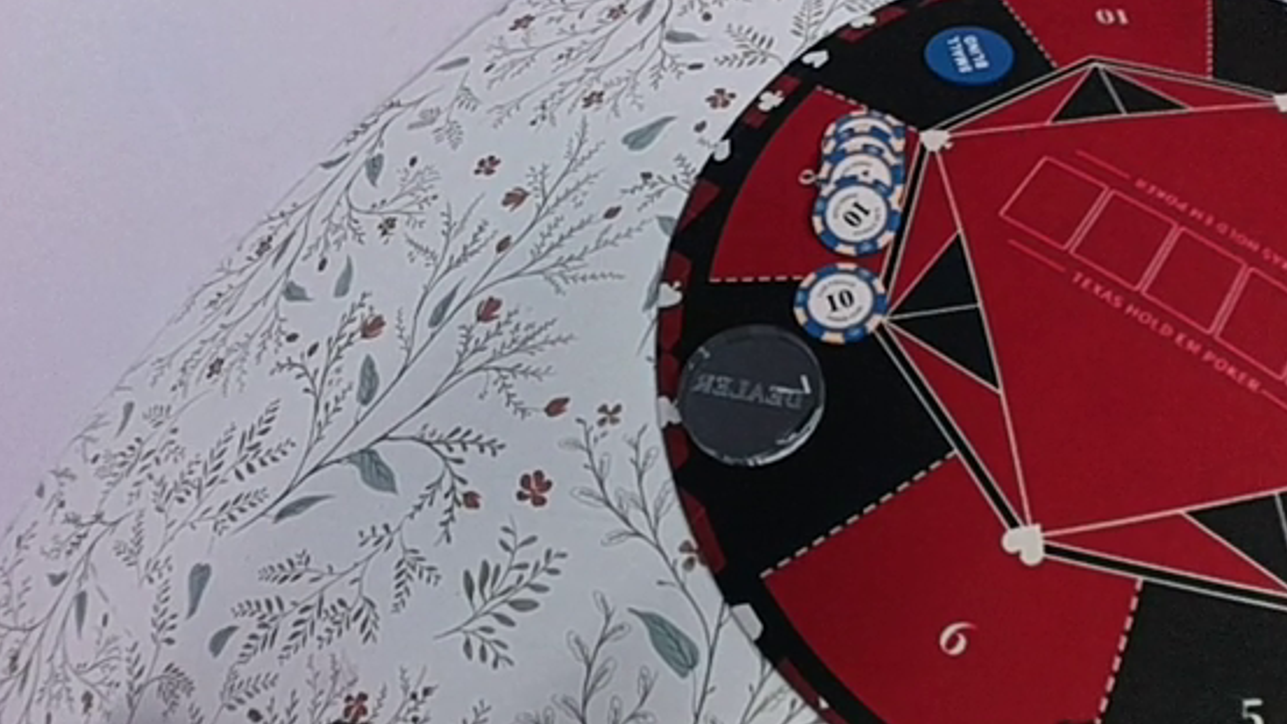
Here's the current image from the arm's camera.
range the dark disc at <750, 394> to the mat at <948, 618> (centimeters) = 12
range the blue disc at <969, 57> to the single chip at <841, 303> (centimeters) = 17
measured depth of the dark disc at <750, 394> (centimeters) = 32
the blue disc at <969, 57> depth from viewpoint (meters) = 0.39
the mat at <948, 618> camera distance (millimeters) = 265
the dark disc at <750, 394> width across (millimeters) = 59
